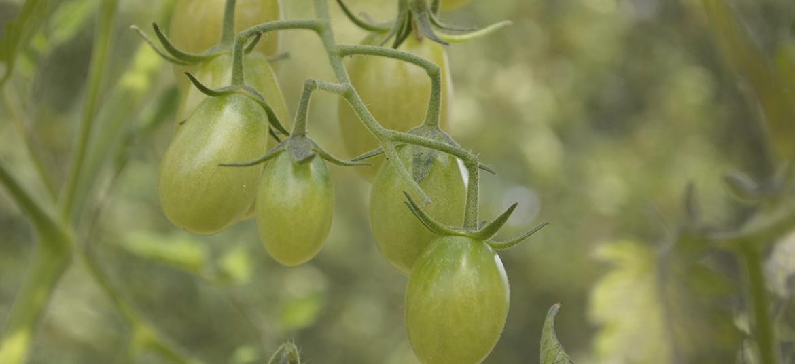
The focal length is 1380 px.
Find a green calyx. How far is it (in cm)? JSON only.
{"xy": [476, 233], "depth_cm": 28.9}
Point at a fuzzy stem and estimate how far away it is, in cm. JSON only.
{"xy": [412, 60], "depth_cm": 29.6}
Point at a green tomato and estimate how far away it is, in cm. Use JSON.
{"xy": [392, 94], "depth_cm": 33.3}
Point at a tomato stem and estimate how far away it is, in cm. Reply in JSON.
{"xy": [261, 30], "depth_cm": 30.0}
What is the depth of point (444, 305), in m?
0.284
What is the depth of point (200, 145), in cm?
29.6
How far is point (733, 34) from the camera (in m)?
0.433
